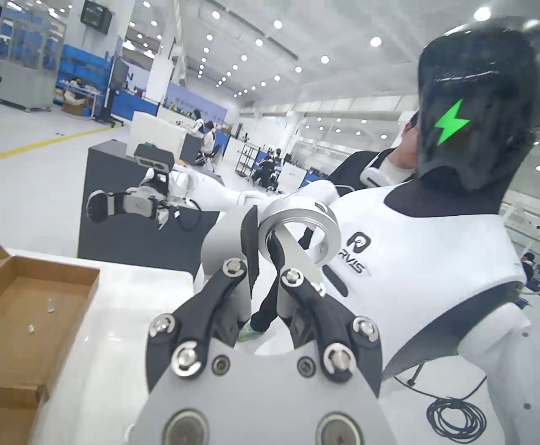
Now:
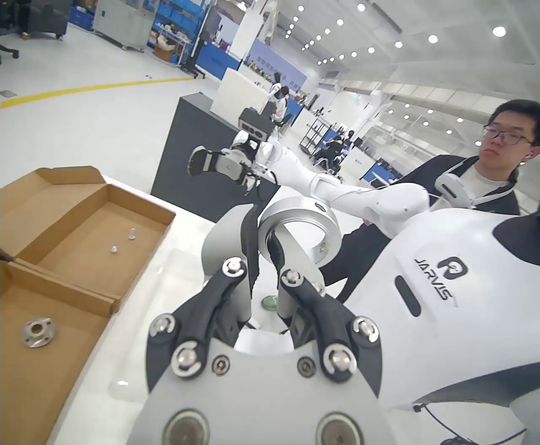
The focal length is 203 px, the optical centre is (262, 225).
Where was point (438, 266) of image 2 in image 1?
[347, 244]
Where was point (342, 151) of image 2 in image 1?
[275, 168]
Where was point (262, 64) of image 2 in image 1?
[182, 104]
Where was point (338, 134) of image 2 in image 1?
[269, 154]
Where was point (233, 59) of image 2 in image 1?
[150, 104]
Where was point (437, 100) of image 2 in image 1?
[341, 110]
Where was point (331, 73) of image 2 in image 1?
[248, 103]
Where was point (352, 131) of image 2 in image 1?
[278, 149]
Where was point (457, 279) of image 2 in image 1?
[364, 251]
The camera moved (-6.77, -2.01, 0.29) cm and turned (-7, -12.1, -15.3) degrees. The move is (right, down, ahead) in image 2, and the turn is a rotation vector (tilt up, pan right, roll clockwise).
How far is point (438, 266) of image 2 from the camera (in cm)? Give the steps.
In image 1: (347, 244)
Lens distortion: too large to triangulate
Estimated depth ≈ 28.1 cm
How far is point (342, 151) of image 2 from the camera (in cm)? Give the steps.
In image 1: (275, 168)
Lens distortion: small
Corrected for the turn = (275, 168) rotated by (7, 12.1, 15.3) degrees = (340, 149)
Disparity in x = 340 − 342 = -2 px, too small to triangulate
Estimated depth ≈ 548.9 cm
